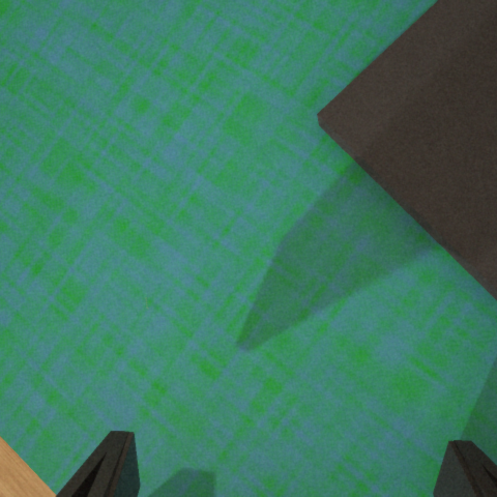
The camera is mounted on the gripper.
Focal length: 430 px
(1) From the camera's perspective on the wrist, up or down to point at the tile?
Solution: That's a move up.
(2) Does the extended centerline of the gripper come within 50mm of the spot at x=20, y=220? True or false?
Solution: False
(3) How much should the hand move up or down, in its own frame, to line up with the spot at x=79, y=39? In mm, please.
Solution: Jog 88mm up.
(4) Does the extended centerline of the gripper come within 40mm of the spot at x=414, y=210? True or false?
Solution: False
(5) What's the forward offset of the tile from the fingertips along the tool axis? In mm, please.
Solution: 35mm in the pointing direction.
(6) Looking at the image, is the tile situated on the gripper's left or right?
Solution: My answer: right.
